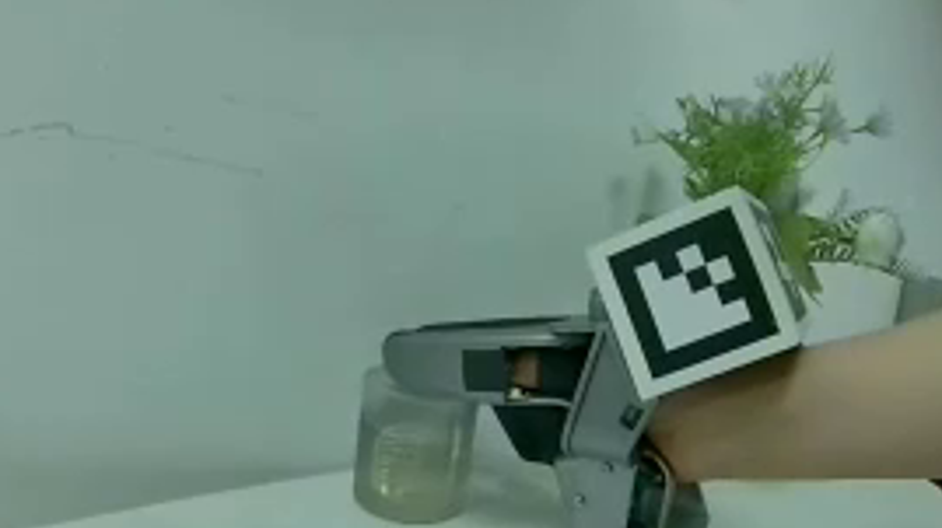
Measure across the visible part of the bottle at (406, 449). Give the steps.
True span ≈ 6.1 cm
Edge pixels: (359, 444), (470, 457)
Apparent span = √((470 − 359)² + (457 − 444)²) = 112 px
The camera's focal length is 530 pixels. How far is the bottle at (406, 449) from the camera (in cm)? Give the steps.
Depth = focal length × true span / apparent span = 530 × 6.1 / 112 = 28.9 cm
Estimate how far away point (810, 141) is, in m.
0.34
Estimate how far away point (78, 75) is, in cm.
19.8
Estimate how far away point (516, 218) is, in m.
0.38
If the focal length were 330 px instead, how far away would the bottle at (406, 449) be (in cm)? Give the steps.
Depth = focal length × true span / apparent span = 330 × 6.1 / 112 = 18.0 cm
